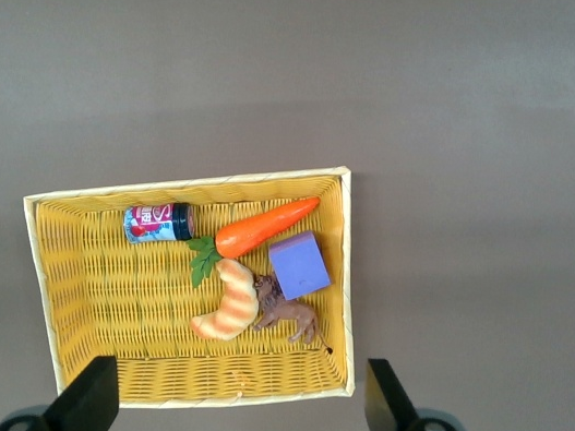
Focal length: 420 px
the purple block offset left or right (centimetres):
right 4.2
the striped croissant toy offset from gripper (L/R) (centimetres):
left 3.1
